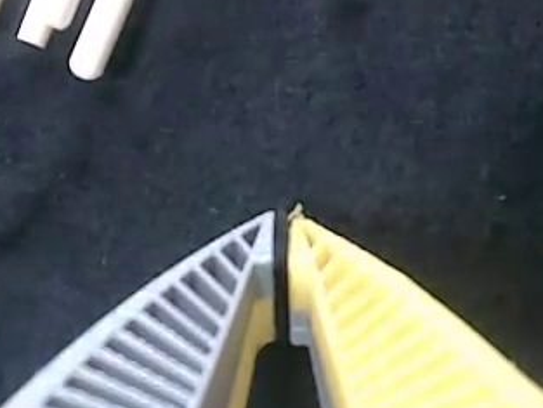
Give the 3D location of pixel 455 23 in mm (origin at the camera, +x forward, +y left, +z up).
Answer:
(143, -34, 33)

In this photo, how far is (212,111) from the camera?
154 millimetres

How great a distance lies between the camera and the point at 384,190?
0.482 feet

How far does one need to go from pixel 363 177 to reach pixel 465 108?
2.3cm

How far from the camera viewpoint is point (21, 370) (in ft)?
0.541

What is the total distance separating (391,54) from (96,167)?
6.4 centimetres

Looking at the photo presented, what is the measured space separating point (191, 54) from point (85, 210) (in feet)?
0.124

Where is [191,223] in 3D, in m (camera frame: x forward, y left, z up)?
(0.156, 0.015, -0.004)

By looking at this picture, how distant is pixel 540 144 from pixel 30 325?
0.105 metres

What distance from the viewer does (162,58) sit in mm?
157

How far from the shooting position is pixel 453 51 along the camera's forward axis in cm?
14.3

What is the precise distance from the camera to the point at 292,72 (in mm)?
150

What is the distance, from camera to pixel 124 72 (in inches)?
6.26

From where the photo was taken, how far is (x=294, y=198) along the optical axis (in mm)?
150

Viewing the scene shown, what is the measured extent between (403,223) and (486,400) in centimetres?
5.8

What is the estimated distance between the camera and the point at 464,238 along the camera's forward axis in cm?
14.5

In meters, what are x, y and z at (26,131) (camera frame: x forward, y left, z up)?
(0.166, 0.050, 0.015)

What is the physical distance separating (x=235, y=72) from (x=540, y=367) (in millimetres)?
79
